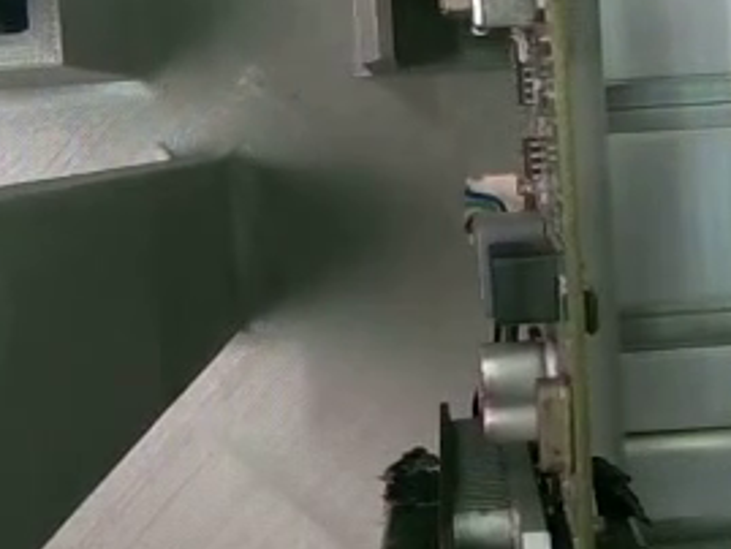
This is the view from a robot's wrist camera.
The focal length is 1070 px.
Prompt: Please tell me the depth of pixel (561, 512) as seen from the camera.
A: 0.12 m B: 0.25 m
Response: A: 0.12 m

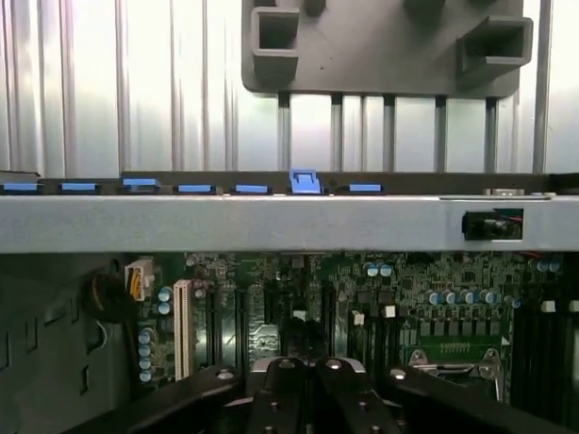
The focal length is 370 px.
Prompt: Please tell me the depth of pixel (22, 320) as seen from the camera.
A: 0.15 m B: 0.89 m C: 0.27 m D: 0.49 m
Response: A: 0.15 m

